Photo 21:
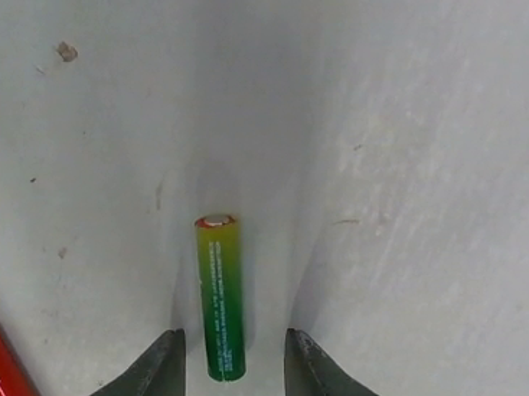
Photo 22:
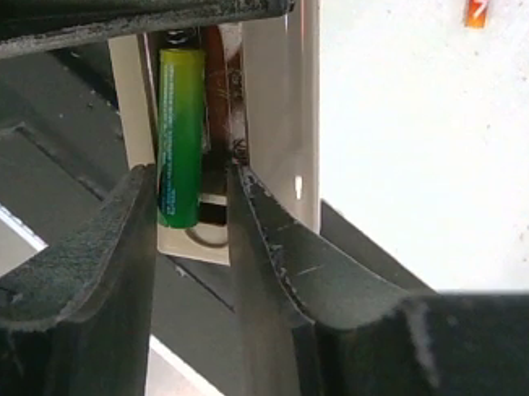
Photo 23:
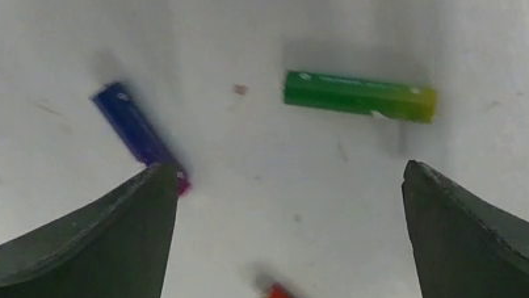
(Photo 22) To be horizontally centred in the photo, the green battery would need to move right.
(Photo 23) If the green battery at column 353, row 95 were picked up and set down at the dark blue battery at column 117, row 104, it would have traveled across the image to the left.
